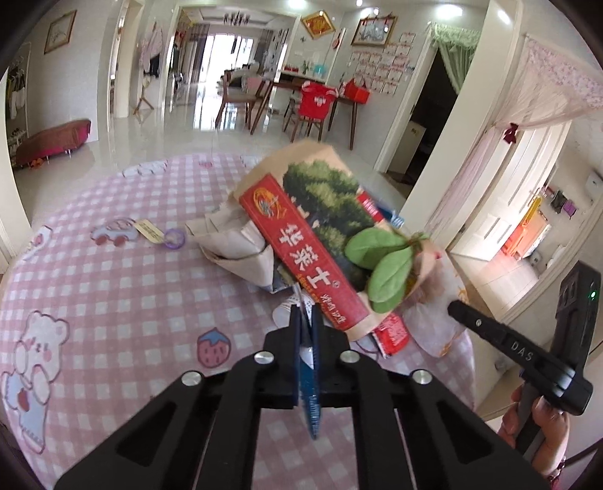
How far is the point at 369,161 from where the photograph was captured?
275.4cm

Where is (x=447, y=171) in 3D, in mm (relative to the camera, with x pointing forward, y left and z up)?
(1388, -1052, 541)

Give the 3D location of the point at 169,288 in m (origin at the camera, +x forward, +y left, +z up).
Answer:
(0.165, 0.107, -0.034)

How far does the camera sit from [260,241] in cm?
17.3

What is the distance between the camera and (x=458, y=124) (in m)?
1.221

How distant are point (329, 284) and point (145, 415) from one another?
0.142 metres

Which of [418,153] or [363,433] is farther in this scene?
[418,153]

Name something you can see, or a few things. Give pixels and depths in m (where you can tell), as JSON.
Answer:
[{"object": "purple ring", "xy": [169, 236]}, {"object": "brown paper bag", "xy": [313, 241], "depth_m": 0.170}, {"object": "pink checked cloth", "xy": [112, 295], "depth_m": 0.140}]

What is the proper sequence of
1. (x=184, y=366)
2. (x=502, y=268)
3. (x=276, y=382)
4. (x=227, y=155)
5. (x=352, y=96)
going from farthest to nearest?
(x=352, y=96) > (x=502, y=268) > (x=227, y=155) > (x=184, y=366) > (x=276, y=382)

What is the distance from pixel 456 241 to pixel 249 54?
16.767 ft

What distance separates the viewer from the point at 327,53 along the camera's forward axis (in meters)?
3.176

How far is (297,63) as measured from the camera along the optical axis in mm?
3277

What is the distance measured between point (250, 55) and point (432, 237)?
4.972 m

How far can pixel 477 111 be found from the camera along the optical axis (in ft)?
3.449

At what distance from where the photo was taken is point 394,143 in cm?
242.9

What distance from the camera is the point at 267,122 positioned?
10.248ft

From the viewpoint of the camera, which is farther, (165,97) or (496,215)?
(165,97)

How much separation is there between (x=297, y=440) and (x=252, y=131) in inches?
113.90
